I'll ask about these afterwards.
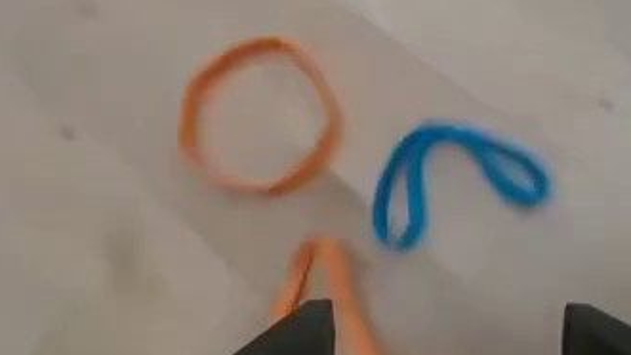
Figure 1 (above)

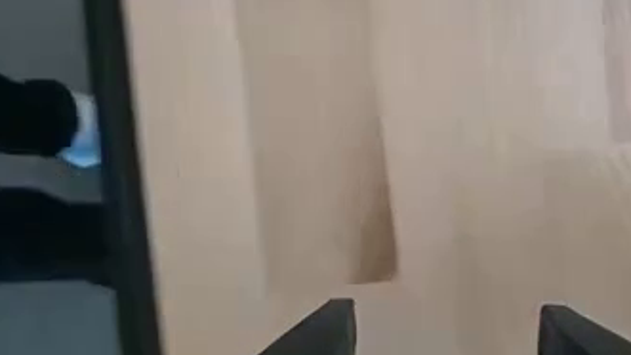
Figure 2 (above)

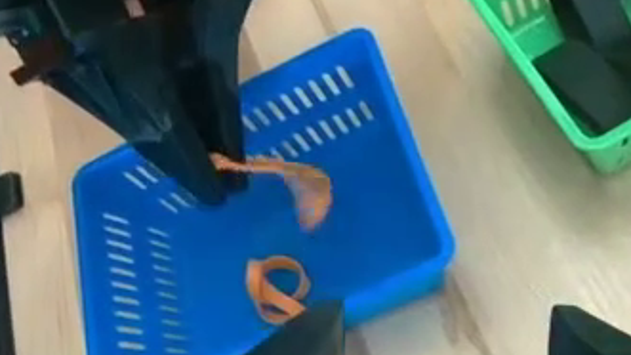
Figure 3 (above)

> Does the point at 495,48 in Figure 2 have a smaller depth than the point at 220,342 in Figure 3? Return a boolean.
True
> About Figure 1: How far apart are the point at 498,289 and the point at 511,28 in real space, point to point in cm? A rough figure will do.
8
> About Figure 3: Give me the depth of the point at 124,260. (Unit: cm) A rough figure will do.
29
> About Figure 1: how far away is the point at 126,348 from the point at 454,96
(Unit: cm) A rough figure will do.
14
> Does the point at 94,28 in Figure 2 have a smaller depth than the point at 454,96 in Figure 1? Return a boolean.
False
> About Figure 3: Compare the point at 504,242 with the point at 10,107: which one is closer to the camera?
point at 504,242
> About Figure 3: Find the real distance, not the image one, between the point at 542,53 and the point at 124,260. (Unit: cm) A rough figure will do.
21
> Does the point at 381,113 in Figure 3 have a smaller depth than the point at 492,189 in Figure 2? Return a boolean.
False
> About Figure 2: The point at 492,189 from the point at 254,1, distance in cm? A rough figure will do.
10
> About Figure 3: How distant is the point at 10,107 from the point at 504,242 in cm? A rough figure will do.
34
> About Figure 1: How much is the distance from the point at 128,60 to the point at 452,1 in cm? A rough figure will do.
13
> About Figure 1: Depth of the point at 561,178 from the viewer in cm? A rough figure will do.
17
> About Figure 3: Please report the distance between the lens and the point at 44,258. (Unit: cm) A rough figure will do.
37
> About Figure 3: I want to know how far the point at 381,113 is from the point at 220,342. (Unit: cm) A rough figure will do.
13
